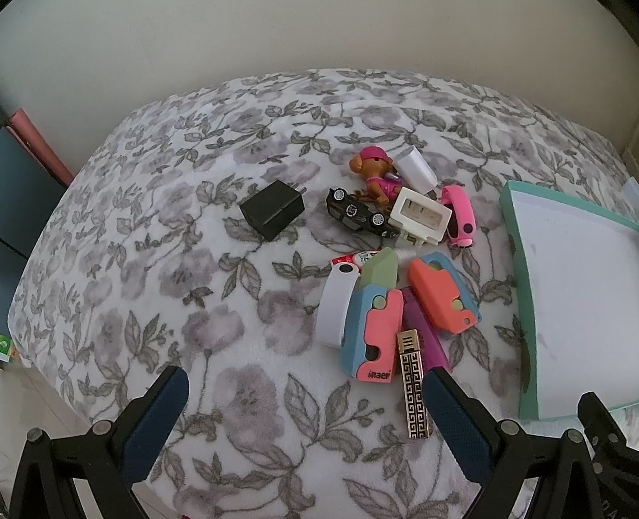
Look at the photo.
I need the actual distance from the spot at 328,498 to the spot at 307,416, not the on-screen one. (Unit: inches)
Around 2.8 inches
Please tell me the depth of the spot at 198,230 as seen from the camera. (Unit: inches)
Around 11.7 inches
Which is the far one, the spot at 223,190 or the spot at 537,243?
The spot at 223,190
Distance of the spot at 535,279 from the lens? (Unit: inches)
Around 8.2 inches
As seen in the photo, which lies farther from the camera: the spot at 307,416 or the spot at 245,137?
The spot at 245,137
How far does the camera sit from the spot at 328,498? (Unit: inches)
Around 5.9 inches
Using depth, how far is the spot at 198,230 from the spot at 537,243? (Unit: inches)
Around 14.7 inches
